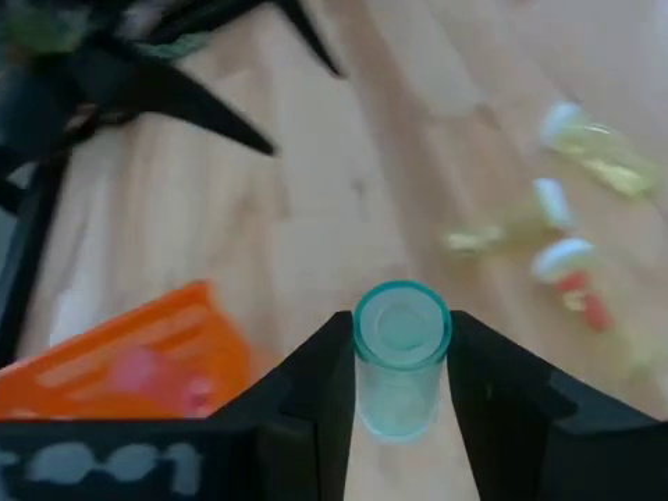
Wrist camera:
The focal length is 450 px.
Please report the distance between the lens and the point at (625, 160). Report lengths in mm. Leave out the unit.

237

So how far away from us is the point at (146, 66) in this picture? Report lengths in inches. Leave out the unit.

7.8

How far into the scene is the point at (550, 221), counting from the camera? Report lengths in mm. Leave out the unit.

231

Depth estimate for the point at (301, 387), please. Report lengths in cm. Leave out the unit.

6.9

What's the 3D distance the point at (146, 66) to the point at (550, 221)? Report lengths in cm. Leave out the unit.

20.7

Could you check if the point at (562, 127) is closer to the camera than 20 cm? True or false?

false

